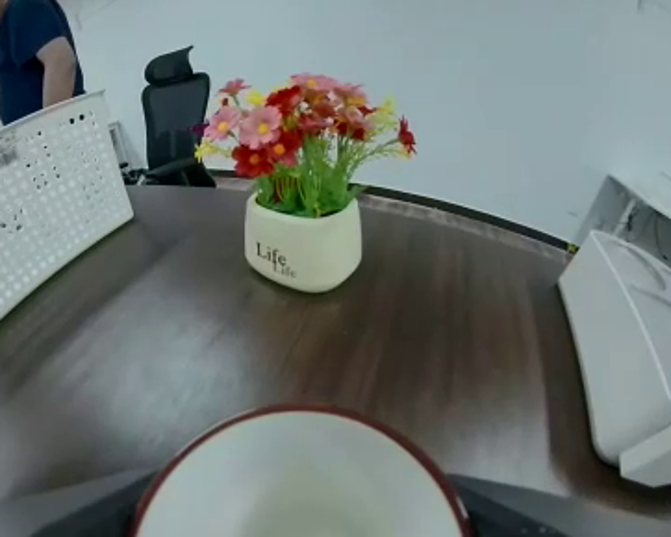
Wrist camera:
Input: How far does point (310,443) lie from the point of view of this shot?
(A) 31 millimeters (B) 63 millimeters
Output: (B) 63 millimeters
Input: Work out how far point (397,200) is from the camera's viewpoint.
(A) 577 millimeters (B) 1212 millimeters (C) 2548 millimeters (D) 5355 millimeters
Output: (C) 2548 millimeters
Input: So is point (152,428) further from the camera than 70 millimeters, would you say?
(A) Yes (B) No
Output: (A) Yes
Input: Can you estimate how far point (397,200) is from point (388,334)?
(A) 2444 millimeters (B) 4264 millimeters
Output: (A) 2444 millimeters
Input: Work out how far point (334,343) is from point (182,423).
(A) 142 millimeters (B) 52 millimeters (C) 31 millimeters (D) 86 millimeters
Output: (A) 142 millimeters
